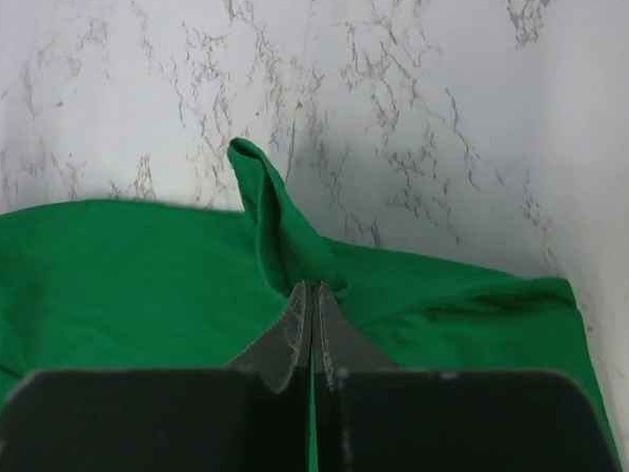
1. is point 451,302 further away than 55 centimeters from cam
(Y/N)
N
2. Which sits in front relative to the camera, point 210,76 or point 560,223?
point 560,223
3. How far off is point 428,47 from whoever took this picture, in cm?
27.1 centimeters
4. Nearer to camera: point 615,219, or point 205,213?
point 615,219
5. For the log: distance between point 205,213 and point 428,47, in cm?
20.7 centimeters
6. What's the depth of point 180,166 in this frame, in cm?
35.8 centimeters
